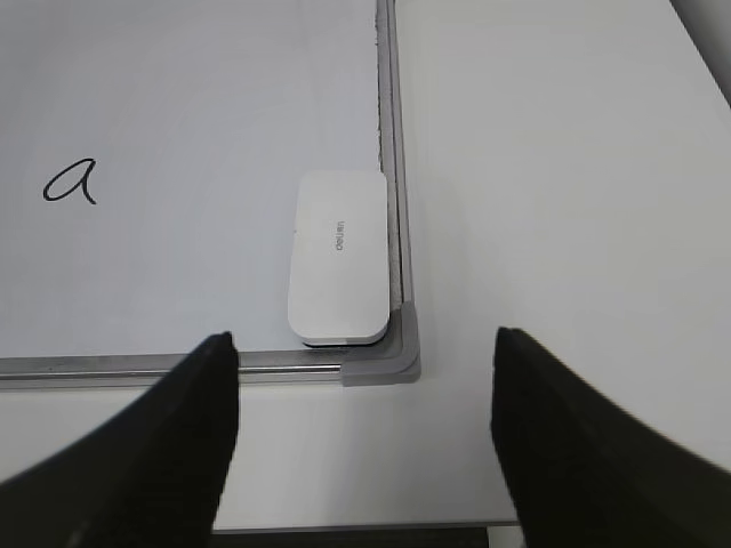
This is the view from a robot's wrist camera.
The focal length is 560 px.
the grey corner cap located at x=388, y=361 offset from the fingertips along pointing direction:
17 centimeters
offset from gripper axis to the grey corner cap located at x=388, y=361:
right by 2 centimeters, down by 12 centimeters
